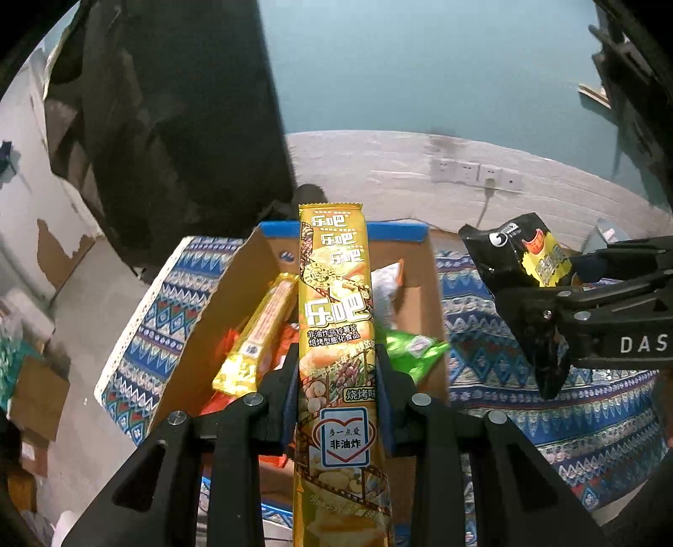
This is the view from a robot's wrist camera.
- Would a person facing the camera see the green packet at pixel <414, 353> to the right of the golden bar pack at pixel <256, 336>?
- no
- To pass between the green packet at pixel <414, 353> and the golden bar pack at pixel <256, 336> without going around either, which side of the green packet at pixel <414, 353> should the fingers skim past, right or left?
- left
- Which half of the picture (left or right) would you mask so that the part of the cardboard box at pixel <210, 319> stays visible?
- right
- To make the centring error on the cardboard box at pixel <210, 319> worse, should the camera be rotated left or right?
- right
